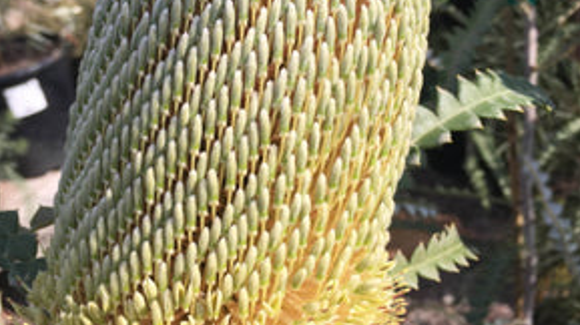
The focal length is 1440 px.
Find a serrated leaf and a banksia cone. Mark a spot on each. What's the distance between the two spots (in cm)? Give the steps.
Serrated leaf: pixel (472, 107), depth ≈ 44.2 cm
Banksia cone: pixel (239, 137), depth ≈ 34.5 cm
Offset in the image plane ≈ 7.1 cm
Depth offset = 44.2 - 34.5 = 9.7 cm
Total distance = sqrt(offset in the image plane^2 + depth offset^2) = sqrt(7.1^2 + 9.7^2) = 12.0 cm
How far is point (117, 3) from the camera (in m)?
0.358
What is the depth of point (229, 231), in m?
0.350
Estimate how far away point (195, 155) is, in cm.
34.8
